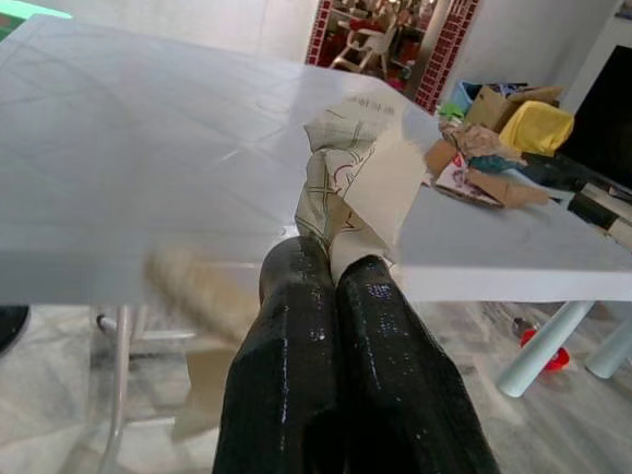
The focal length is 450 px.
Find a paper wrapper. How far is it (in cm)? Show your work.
Position in the image: (366, 170)
Edge pixels: (299, 203), (423, 165)
Size in the image = √((423 − 299)² + (203 − 165)²) = 130 px
True size ≈ 3.3 cm
Depth = focal length × true size ÷ size in the image = 450 × 3.3 ÷ 130 = 11.4 cm
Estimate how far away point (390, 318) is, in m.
0.07
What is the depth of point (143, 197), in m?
0.37
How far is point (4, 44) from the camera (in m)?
0.65
